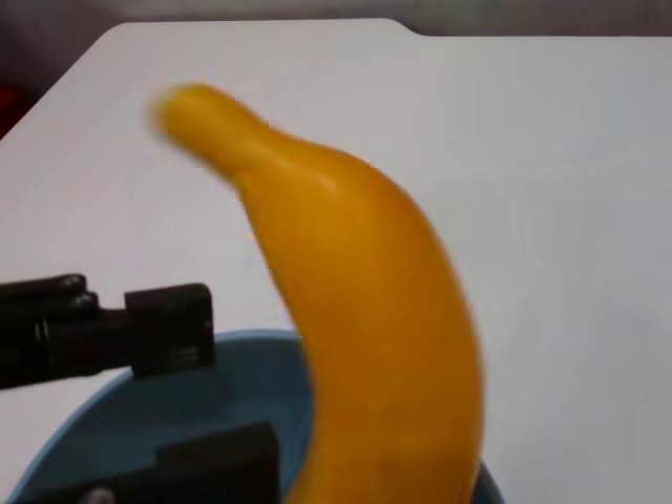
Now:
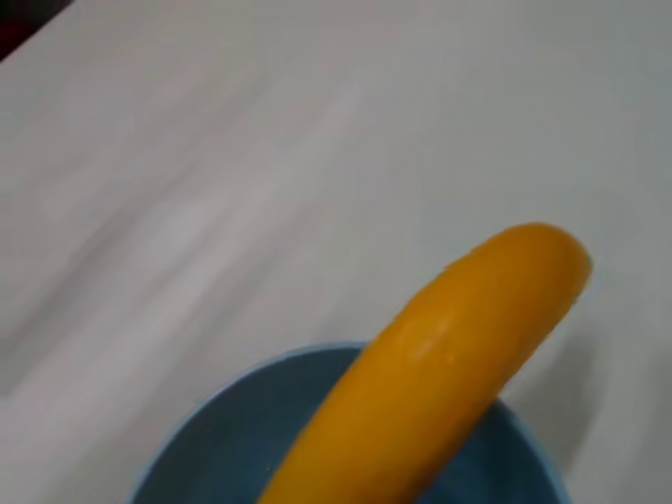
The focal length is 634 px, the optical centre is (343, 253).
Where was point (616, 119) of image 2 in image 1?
[612, 182]
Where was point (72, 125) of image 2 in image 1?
[78, 219]
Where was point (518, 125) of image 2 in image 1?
[515, 194]
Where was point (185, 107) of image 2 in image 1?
[187, 193]
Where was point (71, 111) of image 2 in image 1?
[76, 204]
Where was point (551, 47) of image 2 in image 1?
[540, 109]
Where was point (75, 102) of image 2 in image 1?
[78, 194]
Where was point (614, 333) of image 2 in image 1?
[633, 413]
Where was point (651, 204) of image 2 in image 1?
[655, 272]
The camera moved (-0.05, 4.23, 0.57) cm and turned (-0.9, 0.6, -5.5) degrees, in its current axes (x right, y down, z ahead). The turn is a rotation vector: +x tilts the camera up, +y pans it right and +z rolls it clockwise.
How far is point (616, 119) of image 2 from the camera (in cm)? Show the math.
In image 1: (612, 182)
Lens distortion: small
Without the rotation = (612, 182) rotated by (0.9, -0.6, 5.5) degrees = (611, 198)
Parallax in y = 198 - 119 = 79 px
Pixels from centre = 198 - 253 = -55 px
Depth = (focal length · move down - pixels from centre · move ahead) / parallax = (634 · 4.23 - (-55) · 0.57) / 79 = (2681.82 - (-31.35)) / 79 = 2713.17 / 79 = 34.3 cm
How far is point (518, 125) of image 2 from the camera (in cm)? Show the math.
In image 1: (515, 194)
Lens distortion: small
Without the rotation = (515, 194) rotated by (0.9, -0.6, 5.5) degrees = (513, 201)
Parallax in y = 201 - 125 = 76 px
Pixels from centre = 201 - 253 = -52 px
Depth = (focal length · move down - pixels from centre · move ahead) / parallax = (634 · 4.23 - (-52) · 0.57) / 76 = (2681.82 - (-29.64)) / 76 = 2711.46 / 76 = 35.7 cm
